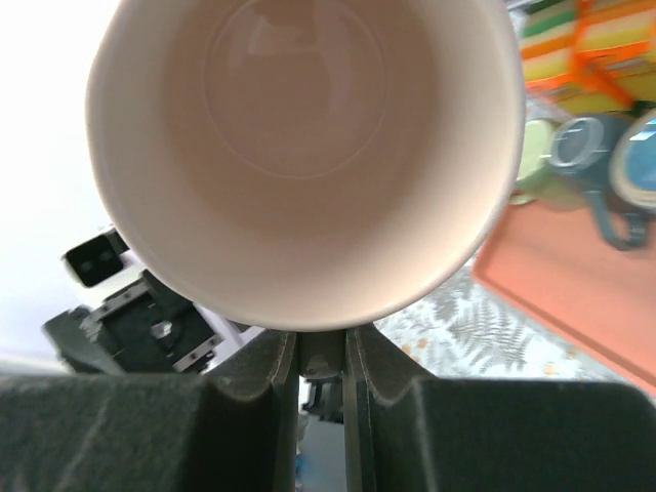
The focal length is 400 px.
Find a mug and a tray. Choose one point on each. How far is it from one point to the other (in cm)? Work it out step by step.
Mug: pixel (288, 148), depth: about 13.9 cm
Tray: pixel (545, 260), depth: about 48.7 cm
Offset in the image plane: about 28.3 cm
Depth offset = 48.7 - 13.9 = 34.8 cm
Total distance = sqrt(offset in the image plane^2 + depth offset^2) = sqrt(28.3^2 + 34.8^2) = 44.9 cm
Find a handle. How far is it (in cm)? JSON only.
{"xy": [637, 220], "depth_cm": 37.5}
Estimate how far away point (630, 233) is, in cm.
37.7
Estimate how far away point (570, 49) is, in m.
0.383
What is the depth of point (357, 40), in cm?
12.4
